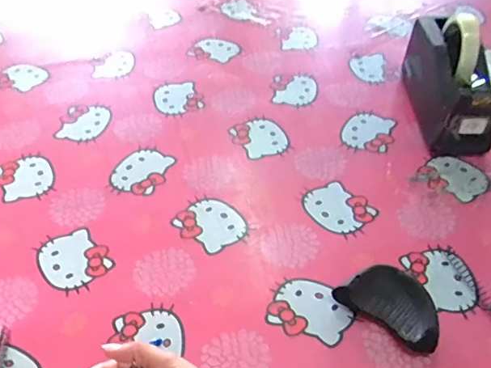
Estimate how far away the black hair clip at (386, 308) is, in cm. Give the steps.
Endpoints: (336, 287), (434, 351)
True size: about 12.1 cm
Size in pixels = sqrt((434 - 336)^2 + (351 - 287)^2) = 117 px
Focal length: about 470 px
Distance from the camera = focal length * true size / size in pixels = 470 * 12.1 / 117 = 48.6 cm
